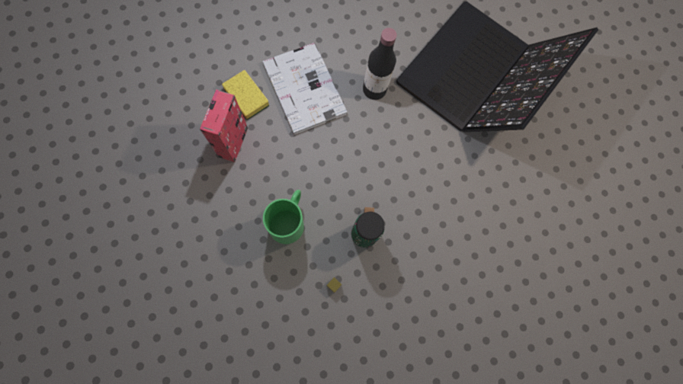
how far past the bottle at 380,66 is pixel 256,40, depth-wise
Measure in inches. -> Approximately 6.6 inches.
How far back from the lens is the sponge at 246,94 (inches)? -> Approximately 41.4 inches.
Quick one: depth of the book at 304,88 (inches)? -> Approximately 42.3 inches.
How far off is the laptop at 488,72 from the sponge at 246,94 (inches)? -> Approximately 23.4 inches.
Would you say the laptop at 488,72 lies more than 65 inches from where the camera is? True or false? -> False.
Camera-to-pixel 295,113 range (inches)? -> Approximately 41.7 inches.
